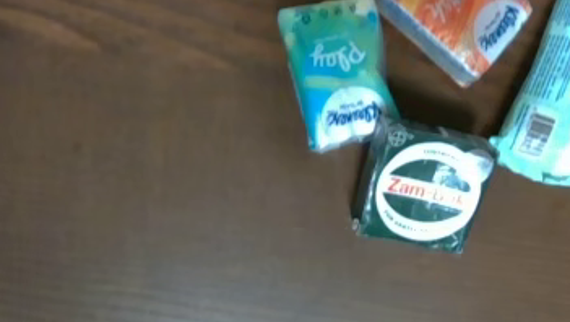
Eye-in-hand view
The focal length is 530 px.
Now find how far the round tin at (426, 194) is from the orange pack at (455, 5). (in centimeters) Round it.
Roughly 10 cm.
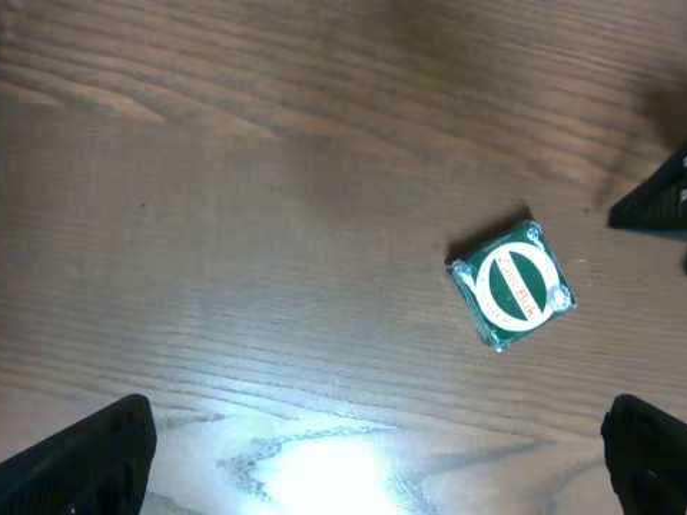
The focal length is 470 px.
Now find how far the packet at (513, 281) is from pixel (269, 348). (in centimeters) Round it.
Roughly 16 cm.
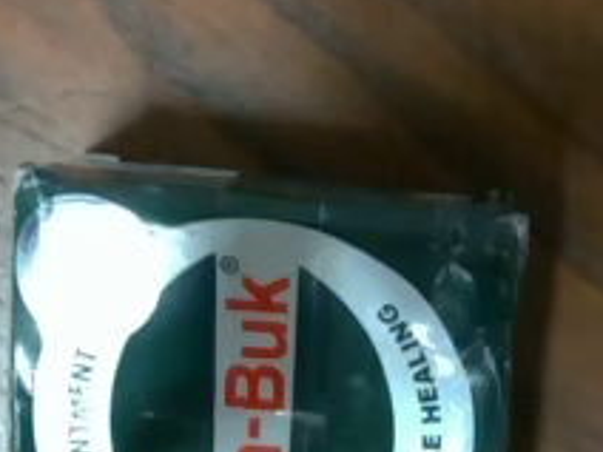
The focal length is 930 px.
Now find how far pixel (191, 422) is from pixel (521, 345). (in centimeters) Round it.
Roughly 5 cm.
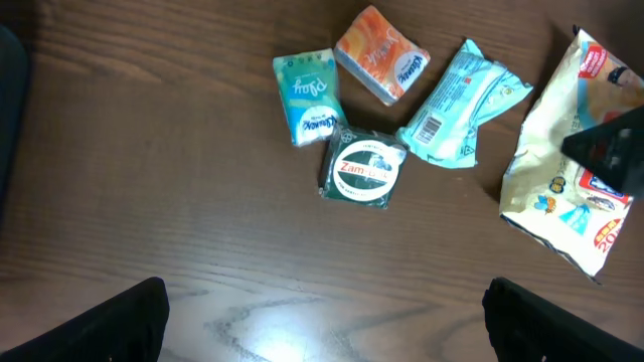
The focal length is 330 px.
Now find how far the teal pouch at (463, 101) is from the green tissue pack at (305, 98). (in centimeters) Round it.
Roughly 14 cm.
